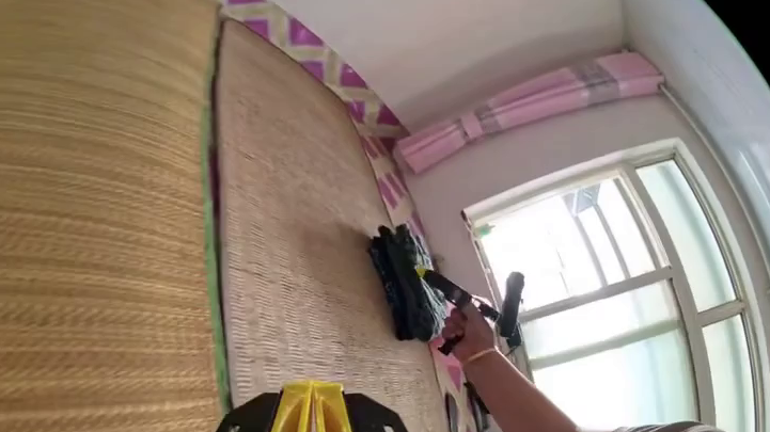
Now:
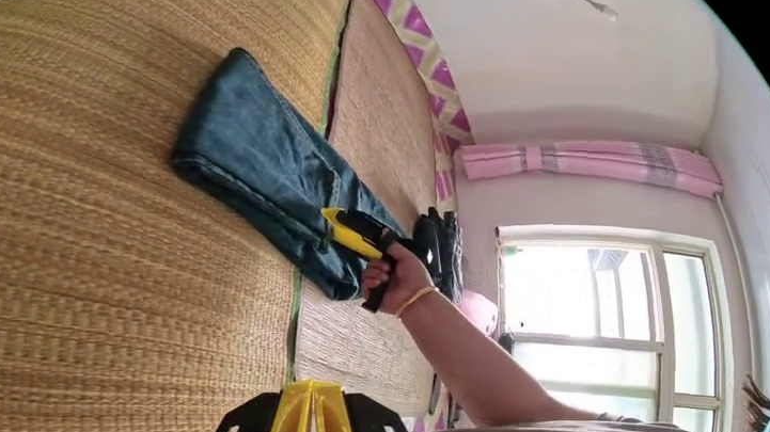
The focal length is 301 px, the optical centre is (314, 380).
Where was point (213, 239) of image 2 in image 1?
[99, 428]
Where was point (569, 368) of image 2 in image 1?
[588, 329]
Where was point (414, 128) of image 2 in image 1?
[337, 146]
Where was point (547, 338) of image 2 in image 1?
[555, 307]
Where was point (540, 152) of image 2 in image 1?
[476, 116]
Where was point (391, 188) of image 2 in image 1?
[324, 228]
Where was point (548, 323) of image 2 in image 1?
[550, 291]
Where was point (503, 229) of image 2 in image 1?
[469, 210]
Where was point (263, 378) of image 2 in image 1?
out of view
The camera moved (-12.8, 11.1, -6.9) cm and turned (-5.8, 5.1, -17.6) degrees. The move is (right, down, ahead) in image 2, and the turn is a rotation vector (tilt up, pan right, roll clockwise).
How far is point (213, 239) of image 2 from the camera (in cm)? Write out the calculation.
Match in image 1: (99, 428)
Lens distortion: too large to triangulate
Depth ≈ 30.7 cm
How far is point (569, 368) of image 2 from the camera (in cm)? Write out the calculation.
Match in image 1: (588, 329)
Lens distortion: too large to triangulate
Depth ≈ 152.9 cm
